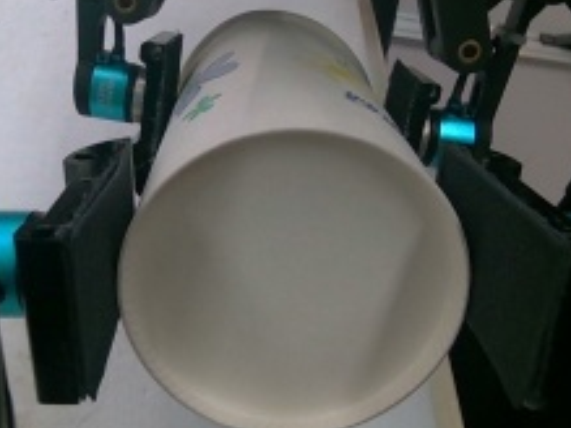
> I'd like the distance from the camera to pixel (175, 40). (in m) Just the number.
0.144
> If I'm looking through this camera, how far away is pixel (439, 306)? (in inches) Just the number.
3.3
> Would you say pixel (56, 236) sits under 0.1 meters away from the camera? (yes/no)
yes
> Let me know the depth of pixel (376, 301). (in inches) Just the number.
3.3
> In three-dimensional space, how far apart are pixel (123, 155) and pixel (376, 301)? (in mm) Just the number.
47
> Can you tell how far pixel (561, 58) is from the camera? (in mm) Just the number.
1174
